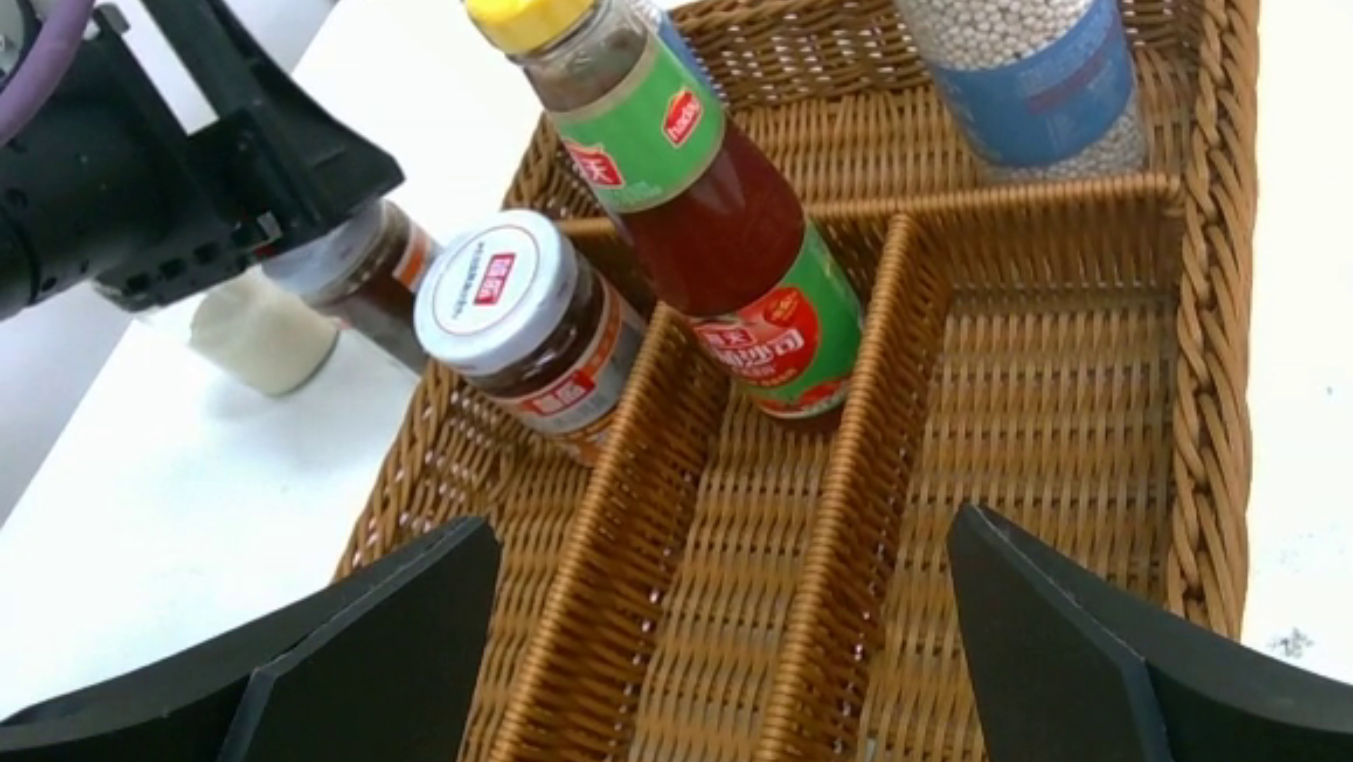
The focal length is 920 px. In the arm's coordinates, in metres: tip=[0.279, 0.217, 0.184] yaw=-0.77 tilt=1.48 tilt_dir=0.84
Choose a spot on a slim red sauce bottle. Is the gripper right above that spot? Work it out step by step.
Slim red sauce bottle: pixel (730, 251)
Spot straight below the gripper: (976, 756)
Gap right in the image ≈ -0.023 m
Gap up in the image ≈ 0.116 m
Image right, in the arm's axes = (cos(yaw), sin(yaw)) = (cos(-0.77), sin(-0.77)) = (0.718, -0.696)
Image up, in the arm's axes = (-sin(yaw), cos(yaw)) = (0.696, 0.718)
Move = gap right × image right + gap up × image up = -0.023 × (0.718, -0.696) + 0.116 × (0.696, 0.718) = (0.064, 0.099) m
Target = tip + move = (0.279, 0.217) + (0.064, 0.099) = (0.343, 0.316) m
Distance to move = √(0.064² + 0.099²) = 0.118 m
Lined up (within 0.02 m)? 0.118 ≥ 0.02, so no
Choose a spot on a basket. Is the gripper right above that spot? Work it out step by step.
Basket: pixel (725, 695)
Spot straight below the gripper: (976, 756)
Gap right in the image ≈ -0.079 m
Gap up in the image ≈ 0.029 m
Image right, in the arm's axes = (cos(yaw), sin(yaw)) = (cos(-0.77), sin(-0.77)) = (0.718, -0.696)
Image up, in the arm's axes = (-sin(yaw), cos(yaw)) = (0.696, 0.718)
Move = gap right × image right + gap up × image up = -0.079 × (0.718, -0.696) + 0.029 × (0.696, 0.718) = (-0.037, 0.076) m
Target = tip + move = (0.279, 0.217) + (-0.037, 0.076) = (0.242, 0.293) m
Distance to move = √((-0.037)² + 0.076²) = 0.085 m
Lined up (within 0.02 m)? 0.085 ≥ 0.02, so no
